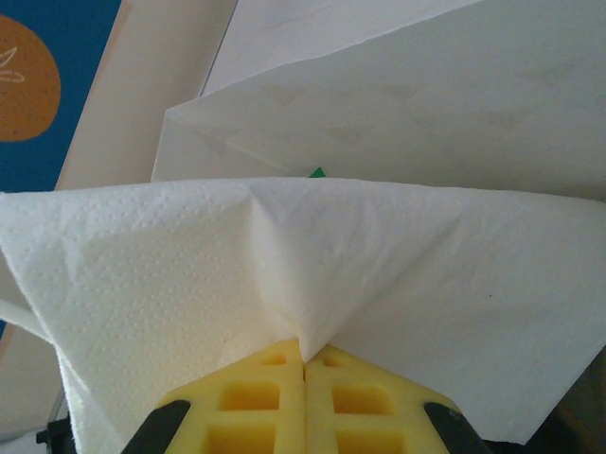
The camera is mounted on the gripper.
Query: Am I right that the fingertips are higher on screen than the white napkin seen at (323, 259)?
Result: No.
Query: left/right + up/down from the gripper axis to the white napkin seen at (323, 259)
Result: Right 0.004 m, up 0.025 m.
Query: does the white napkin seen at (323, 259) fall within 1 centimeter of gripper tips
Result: No.
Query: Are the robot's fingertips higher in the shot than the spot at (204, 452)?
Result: Yes.
